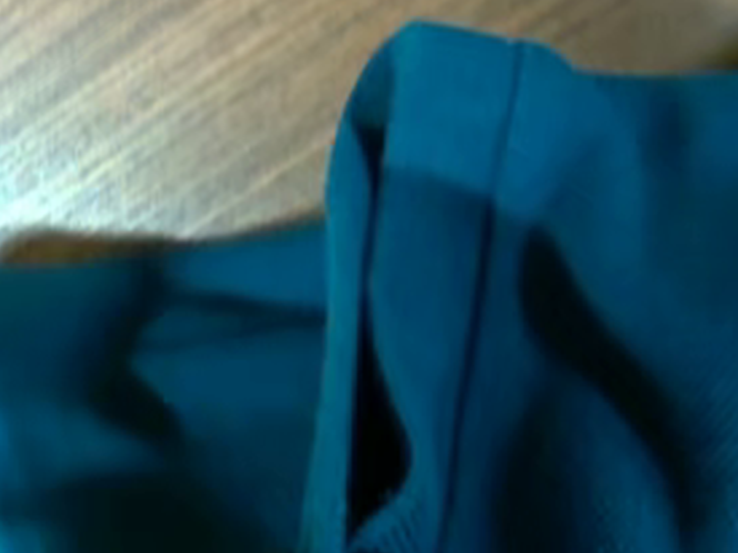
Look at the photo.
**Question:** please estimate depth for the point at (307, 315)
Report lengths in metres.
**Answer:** 0.223 metres

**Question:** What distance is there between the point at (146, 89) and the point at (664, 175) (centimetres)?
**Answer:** 12.5 centimetres

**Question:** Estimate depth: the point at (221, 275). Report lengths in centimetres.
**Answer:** 22.3 centimetres

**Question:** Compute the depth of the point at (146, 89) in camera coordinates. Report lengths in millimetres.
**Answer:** 217 millimetres

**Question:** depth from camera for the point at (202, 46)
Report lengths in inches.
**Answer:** 8.4 inches

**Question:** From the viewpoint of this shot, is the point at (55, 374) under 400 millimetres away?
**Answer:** yes

